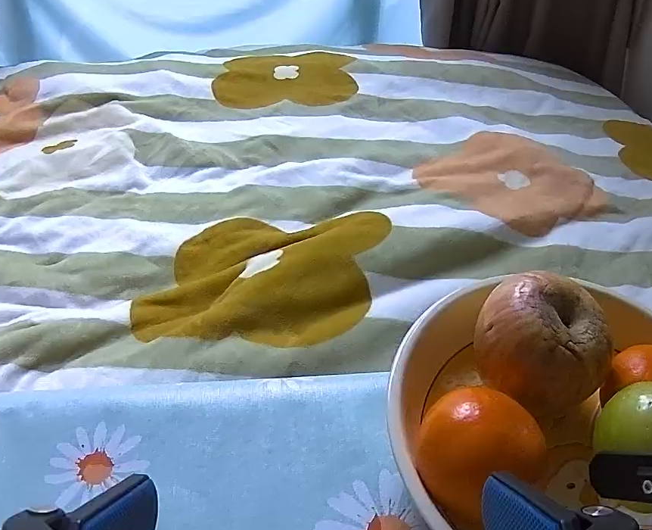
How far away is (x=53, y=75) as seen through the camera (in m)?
1.002

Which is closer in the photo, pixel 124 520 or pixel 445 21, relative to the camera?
pixel 124 520

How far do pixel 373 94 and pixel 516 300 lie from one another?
2.575 ft

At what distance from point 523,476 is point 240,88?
35.48 inches

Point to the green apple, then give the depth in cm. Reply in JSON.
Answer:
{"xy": [650, 419], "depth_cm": 18.8}

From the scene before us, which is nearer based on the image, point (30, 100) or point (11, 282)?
point (11, 282)

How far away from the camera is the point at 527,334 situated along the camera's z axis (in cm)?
23.7

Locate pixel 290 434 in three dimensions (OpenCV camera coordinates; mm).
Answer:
(-17, 83, 267)

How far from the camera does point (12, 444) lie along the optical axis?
9.84 inches

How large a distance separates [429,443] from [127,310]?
44.6cm

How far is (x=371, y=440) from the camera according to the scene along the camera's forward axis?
0.871 feet

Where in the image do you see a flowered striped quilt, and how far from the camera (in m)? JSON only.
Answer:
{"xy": [178, 207], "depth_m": 0.734}

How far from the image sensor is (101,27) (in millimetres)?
1308

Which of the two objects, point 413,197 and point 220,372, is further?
point 413,197

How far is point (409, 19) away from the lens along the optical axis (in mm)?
1415

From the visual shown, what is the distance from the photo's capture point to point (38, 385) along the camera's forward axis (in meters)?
0.496

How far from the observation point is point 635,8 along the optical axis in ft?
3.842

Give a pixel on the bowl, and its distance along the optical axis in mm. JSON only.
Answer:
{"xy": [405, 374], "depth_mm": 255}

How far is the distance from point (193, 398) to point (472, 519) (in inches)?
6.05

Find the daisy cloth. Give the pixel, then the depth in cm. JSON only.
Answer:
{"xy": [208, 450], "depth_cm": 25.8}

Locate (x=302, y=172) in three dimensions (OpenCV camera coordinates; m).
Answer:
(-0.032, -0.131, 0.790)
